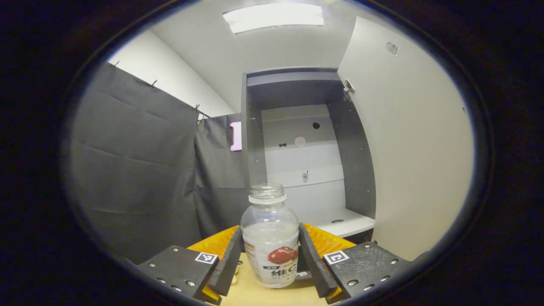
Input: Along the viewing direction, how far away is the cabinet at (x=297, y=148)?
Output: Measured from the camera, the cabinet at (x=297, y=148) is 24.8in away.
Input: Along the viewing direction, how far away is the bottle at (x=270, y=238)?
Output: Measured from the camera, the bottle at (x=270, y=238) is 3.9in away.
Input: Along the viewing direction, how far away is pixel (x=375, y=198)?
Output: Measured from the camera, pixel (x=375, y=198) is 11.8in away.
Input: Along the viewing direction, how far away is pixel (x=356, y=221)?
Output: Measured from the camera, pixel (x=356, y=221) is 13.3in away.
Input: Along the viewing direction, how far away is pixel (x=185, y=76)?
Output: Measured from the camera, pixel (x=185, y=76) is 52.4in away.
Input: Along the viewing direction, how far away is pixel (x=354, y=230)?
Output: Measured from the camera, pixel (x=354, y=230) is 10.8in away.
